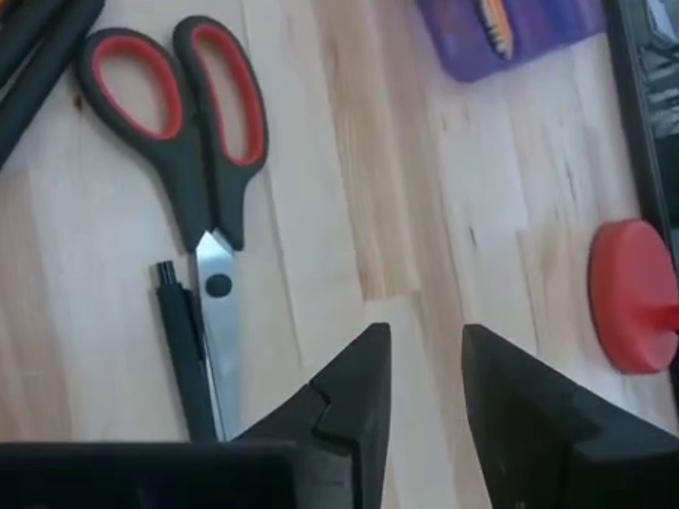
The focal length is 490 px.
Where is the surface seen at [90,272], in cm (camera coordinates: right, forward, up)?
(-9.1, 18.8, -0.7)

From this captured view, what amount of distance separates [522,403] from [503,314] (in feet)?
0.912

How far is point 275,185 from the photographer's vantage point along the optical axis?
239 millimetres

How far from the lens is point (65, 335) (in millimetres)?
180

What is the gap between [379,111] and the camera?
28.8 centimetres

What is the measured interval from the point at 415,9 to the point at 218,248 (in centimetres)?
22.0

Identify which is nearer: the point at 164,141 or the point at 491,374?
the point at 491,374

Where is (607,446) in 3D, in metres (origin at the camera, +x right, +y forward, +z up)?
(0.031, 0.054, -0.023)

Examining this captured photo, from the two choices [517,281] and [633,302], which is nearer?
[517,281]

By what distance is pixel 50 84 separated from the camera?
18.3 cm

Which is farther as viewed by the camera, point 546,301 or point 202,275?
point 546,301

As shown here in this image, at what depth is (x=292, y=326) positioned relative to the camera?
233 mm

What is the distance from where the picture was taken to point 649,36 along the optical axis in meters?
2.660

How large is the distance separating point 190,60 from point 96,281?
100mm

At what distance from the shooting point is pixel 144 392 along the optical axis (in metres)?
0.192

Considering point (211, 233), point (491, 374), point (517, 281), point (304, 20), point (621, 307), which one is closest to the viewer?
point (491, 374)

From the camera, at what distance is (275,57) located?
250mm

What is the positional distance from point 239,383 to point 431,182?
0.171m

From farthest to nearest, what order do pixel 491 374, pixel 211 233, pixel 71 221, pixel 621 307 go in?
pixel 621 307 → pixel 211 233 → pixel 71 221 → pixel 491 374

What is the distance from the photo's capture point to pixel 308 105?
10.17 inches

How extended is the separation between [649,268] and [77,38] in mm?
466

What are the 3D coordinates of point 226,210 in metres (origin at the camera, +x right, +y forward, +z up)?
(-0.048, 0.213, 0.019)

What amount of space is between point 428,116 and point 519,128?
10.7cm
